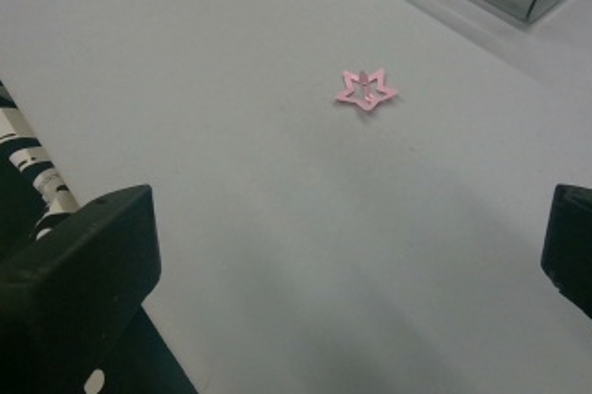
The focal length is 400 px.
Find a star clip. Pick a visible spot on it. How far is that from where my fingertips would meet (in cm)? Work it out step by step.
Where the fingertips would meet: at (346, 196), depth ≈ 11.2 cm
Star clip: at (376, 92), depth ≈ 19.1 cm
Ahead = object depth − fingertip depth = 19.1 − 11.2 = 7.9 cm
Right of the fingertips ≈ 2.1 cm
Down from the fingertips ≈ -4.5 cm
Total distance = √(ahead² + right² + down²) = √(7.9² + 2.1² + (-4.5)²) = 9.3 cm
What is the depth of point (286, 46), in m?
0.211
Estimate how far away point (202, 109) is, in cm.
19.3
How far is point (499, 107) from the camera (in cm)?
18.3
